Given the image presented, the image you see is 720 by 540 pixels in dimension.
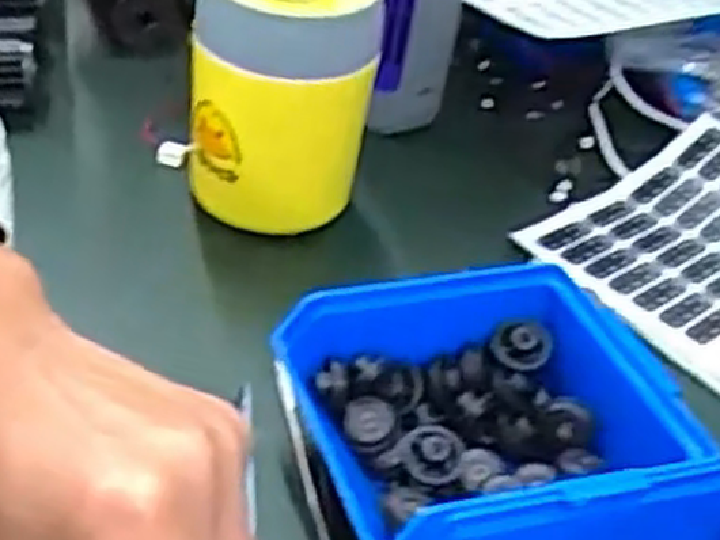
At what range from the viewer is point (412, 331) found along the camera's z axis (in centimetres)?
46.7

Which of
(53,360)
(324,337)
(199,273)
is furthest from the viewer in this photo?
(199,273)

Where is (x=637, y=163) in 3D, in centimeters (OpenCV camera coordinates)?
(17.7, -6.9, 71.0)

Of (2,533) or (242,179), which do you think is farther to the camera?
(242,179)

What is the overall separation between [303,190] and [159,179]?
106 mm

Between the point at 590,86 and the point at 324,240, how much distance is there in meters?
0.266

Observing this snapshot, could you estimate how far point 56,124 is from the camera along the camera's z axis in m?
0.646

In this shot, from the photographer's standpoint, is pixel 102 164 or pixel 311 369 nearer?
pixel 311 369

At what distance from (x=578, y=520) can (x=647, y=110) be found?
40.0 centimetres

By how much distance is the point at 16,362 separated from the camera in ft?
0.971

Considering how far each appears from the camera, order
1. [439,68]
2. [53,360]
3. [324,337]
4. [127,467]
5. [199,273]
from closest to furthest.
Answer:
[127,467], [53,360], [324,337], [199,273], [439,68]

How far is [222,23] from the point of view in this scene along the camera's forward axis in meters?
0.525

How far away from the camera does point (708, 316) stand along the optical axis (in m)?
0.572

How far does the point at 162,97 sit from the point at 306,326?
301 millimetres

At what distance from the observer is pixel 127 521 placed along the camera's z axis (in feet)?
0.841

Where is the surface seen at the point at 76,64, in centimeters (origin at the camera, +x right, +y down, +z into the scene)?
(-18.6, -13.5, 69.7)

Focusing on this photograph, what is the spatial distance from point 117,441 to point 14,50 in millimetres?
408

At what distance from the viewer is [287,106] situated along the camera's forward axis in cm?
52.3

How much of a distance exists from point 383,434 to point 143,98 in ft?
1.098

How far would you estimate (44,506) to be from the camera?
0.264 m

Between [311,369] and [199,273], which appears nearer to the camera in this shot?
[311,369]

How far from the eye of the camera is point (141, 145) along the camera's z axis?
0.640m

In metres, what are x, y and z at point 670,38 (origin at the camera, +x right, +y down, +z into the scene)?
(0.196, -0.147, 0.703)
